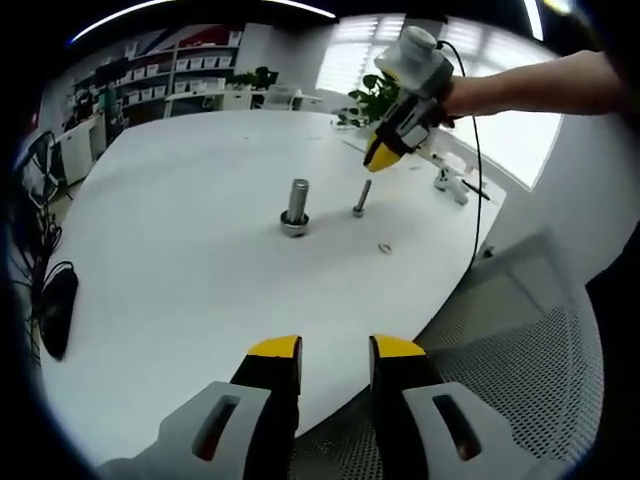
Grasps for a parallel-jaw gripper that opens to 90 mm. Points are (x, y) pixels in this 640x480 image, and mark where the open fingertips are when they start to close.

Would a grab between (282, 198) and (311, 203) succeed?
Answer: Yes

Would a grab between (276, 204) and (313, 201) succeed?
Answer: Yes

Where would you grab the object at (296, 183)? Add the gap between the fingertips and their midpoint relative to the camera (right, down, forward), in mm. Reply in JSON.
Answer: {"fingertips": [[278, 207], [314, 203]], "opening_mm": 47, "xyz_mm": [-42, -45, 244]}

